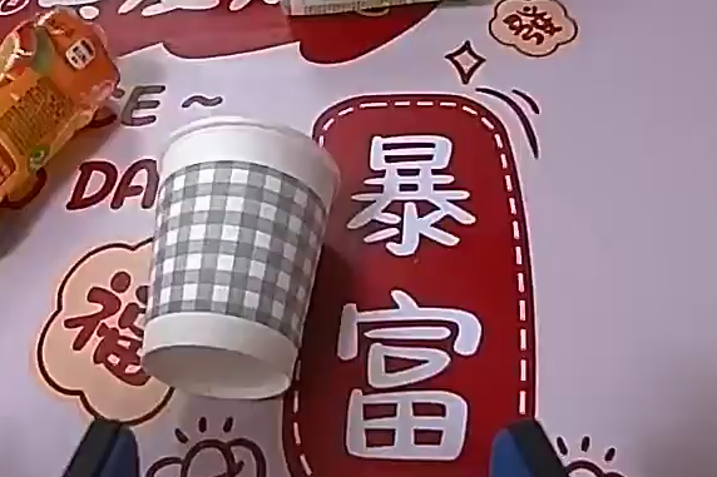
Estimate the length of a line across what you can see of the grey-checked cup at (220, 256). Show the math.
True size ≈ 5.8 cm
Edges: (153, 248), (317, 269)
Apparent size = sqrt((317 - 153)^2 + (269 - 248)^2) = 165 px
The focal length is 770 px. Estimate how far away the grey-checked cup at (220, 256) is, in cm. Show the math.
Depth = focal length * true size / apparent size = 770 * 5.8 / 165 = 27.1 cm
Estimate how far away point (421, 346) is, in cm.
28.8
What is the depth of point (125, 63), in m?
0.423
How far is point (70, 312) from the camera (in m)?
0.317
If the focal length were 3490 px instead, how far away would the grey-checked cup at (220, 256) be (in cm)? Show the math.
Depth = focal length * true size / apparent size = 3490 * 5.8 / 165 = 122.7 cm
